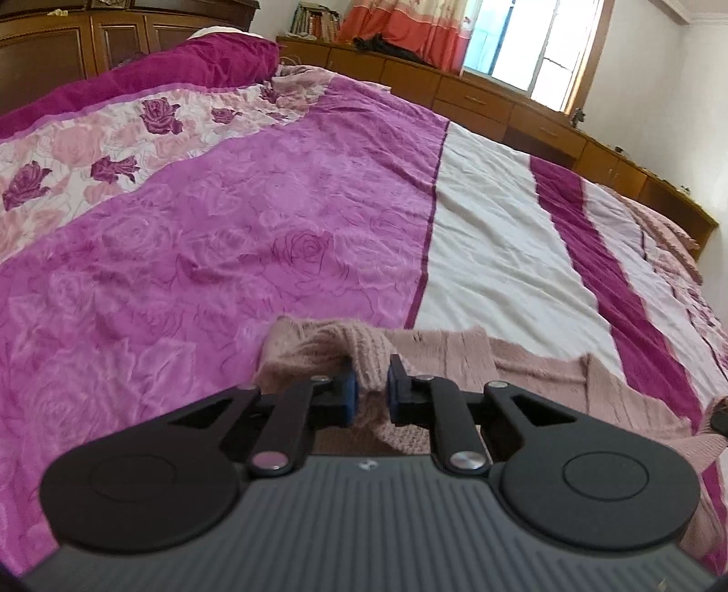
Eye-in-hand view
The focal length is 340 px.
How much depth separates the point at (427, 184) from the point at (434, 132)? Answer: Approximately 293 mm
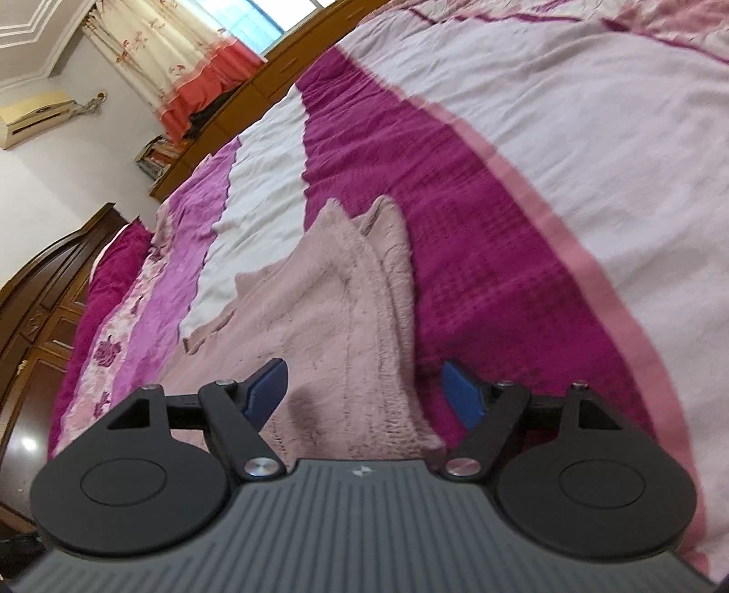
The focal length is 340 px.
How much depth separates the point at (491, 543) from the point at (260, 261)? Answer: Approximately 359 mm
